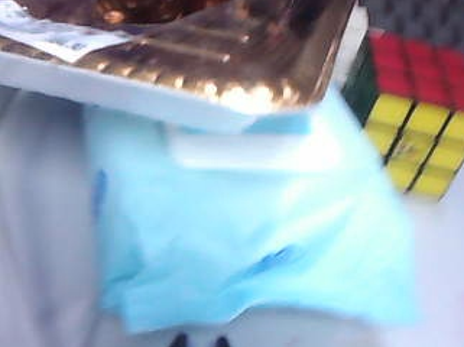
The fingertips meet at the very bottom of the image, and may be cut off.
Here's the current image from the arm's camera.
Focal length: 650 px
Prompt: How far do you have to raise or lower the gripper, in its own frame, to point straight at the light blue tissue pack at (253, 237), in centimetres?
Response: down: 8cm

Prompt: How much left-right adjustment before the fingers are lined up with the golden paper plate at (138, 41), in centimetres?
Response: left: 3cm

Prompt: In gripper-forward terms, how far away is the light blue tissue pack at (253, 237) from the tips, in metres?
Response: 0.11m

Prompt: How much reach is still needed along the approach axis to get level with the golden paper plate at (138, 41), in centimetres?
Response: 13cm

